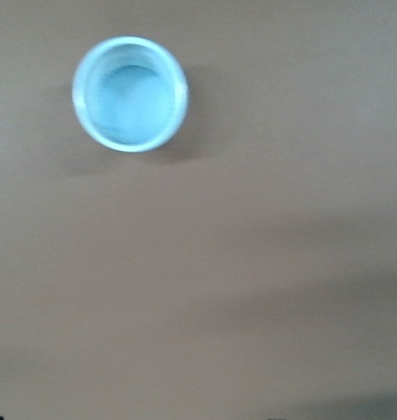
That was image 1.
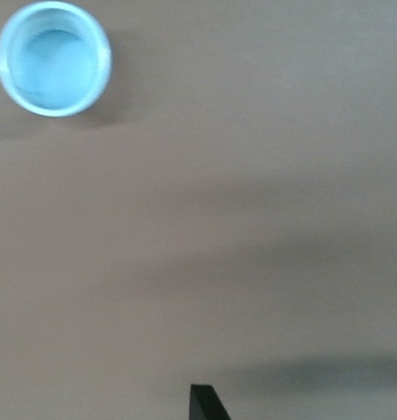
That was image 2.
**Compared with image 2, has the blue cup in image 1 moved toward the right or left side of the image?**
right

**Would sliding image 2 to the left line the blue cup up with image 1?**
no

